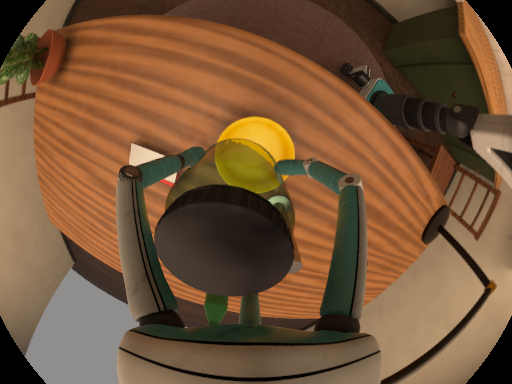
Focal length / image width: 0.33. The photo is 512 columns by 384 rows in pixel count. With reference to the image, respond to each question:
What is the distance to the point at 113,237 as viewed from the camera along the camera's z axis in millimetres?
448

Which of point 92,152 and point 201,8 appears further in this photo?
point 201,8

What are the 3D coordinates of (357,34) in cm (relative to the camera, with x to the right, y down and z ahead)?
(77.7, -120.6, 74.1)

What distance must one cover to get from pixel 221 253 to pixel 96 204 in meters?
0.584

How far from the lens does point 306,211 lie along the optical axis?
408 millimetres

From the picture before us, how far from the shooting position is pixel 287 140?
28.7cm

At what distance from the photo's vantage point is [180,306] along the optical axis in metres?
2.318

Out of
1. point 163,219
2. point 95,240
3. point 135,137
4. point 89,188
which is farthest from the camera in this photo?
point 95,240

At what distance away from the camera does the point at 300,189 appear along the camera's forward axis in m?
0.380

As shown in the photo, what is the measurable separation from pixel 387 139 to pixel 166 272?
31.69 inches

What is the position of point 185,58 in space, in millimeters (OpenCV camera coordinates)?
(-137, -260, 242)

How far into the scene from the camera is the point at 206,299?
0.375 m

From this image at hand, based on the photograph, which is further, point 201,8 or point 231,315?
point 231,315

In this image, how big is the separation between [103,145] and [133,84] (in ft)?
0.588

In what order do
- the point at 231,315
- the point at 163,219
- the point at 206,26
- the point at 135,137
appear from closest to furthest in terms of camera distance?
the point at 163,219 < the point at 206,26 < the point at 135,137 < the point at 231,315

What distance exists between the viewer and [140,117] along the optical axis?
28.9 centimetres

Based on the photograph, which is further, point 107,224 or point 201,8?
point 201,8

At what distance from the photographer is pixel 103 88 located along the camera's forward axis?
0.240 metres

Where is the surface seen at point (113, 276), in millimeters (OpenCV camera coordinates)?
(-2528, 1499, 2026)

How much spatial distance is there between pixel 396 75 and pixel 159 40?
168.6 centimetres

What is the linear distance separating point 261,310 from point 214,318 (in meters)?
0.425

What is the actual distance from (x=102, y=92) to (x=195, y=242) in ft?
1.522

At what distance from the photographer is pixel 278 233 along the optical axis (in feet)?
0.258
